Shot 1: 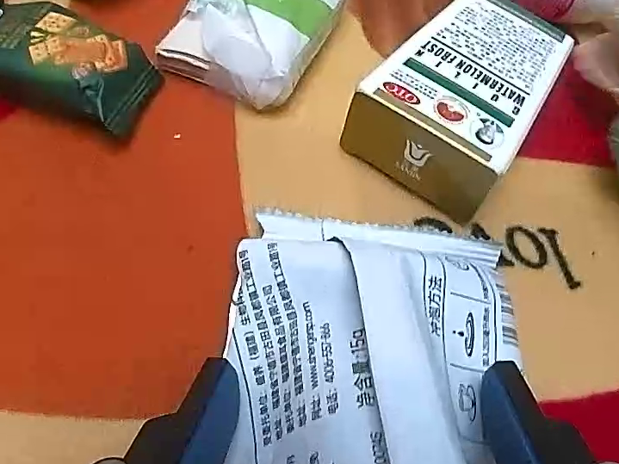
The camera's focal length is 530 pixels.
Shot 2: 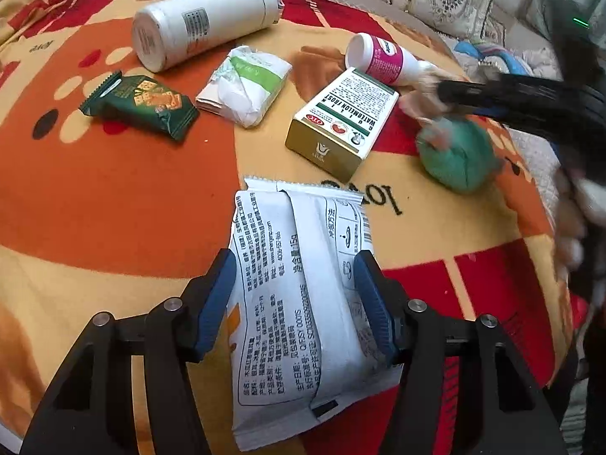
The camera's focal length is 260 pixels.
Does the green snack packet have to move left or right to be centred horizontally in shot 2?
right
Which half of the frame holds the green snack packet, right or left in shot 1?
left
